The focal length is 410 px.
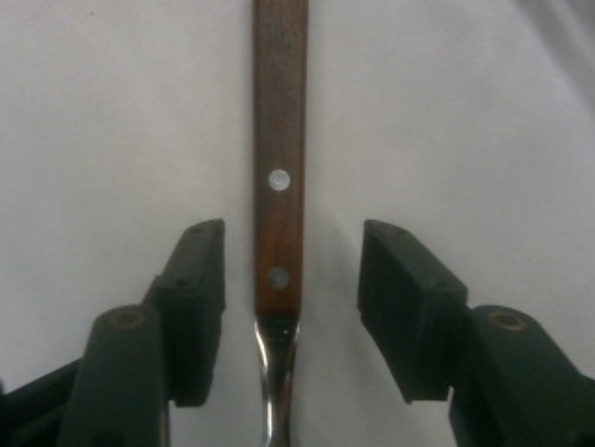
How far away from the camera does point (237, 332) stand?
120mm

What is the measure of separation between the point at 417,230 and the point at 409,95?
0.134 feet

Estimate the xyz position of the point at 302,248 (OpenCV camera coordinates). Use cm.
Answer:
(0.1, 0.7, 11.5)

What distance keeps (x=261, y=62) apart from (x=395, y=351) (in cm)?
8.0

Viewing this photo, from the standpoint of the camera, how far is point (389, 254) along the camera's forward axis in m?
0.081

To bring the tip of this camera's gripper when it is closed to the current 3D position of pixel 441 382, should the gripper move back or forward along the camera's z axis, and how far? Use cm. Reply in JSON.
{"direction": "back", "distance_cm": 4.2}

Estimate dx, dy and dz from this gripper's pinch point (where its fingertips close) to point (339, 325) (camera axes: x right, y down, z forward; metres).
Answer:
(0.015, 0.024, 0.009)

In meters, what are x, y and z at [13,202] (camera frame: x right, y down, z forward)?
(-0.087, -0.007, 0.116)

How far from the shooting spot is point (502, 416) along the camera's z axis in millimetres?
52

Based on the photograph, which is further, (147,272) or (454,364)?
(147,272)

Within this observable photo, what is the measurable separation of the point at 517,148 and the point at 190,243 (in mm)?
102

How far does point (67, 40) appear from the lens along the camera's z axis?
0.393ft

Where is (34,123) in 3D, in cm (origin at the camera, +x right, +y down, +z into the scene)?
(-8.2, -3.1, 11.8)

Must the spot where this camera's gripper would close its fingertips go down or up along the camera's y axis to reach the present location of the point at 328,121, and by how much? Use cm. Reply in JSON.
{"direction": "up", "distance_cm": 3.7}

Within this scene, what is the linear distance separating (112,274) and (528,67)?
0.141 meters

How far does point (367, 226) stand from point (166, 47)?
0.084 metres

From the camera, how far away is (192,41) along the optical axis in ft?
0.402

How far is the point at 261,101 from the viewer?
0.113 metres

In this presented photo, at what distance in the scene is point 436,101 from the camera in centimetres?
12.7

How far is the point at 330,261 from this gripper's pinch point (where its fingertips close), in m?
0.016

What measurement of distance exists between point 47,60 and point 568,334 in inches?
7.04

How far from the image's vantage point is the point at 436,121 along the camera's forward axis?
0.127 metres

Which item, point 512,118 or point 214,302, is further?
point 512,118

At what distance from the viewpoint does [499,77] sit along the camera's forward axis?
0.129 meters

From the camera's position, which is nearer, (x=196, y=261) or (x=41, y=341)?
(x=196, y=261)
